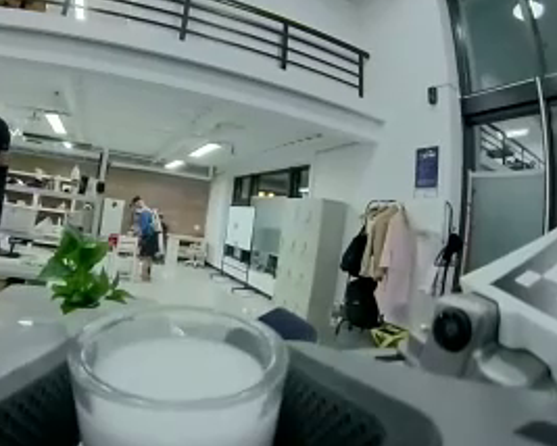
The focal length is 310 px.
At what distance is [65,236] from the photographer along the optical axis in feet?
2.259

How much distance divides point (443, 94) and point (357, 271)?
86.95 inches

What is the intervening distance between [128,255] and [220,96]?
3.911 m

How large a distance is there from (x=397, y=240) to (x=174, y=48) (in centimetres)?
298.7

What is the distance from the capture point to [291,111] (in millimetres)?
3511

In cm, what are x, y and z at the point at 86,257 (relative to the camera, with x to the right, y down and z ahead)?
(-47.0, 9.7, 68.6)

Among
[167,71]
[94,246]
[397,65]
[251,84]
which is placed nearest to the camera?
[94,246]

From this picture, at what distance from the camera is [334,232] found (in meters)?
4.594

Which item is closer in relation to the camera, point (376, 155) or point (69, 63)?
point (69, 63)

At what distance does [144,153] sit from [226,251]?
2663mm

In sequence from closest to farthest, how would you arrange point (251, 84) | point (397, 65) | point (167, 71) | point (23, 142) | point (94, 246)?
point (94, 246) → point (23, 142) → point (167, 71) → point (251, 84) → point (397, 65)

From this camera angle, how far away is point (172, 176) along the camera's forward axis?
247.02 inches

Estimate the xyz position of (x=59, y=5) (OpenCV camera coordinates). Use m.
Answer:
(-2.059, -2.235, 2.189)

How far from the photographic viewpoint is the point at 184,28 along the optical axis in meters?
2.951

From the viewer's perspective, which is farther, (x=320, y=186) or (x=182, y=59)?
(x=320, y=186)

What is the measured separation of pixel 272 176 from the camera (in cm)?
633.3

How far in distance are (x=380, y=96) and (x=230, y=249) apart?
403.5cm

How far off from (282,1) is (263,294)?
15.914 feet

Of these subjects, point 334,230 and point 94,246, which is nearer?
point 94,246

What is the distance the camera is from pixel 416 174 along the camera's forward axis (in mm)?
3761

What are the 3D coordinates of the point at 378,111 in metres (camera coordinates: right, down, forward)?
(1.373, -1.435, 4.157)

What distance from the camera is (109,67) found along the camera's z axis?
240.6 cm

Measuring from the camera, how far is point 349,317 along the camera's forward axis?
11.789 ft
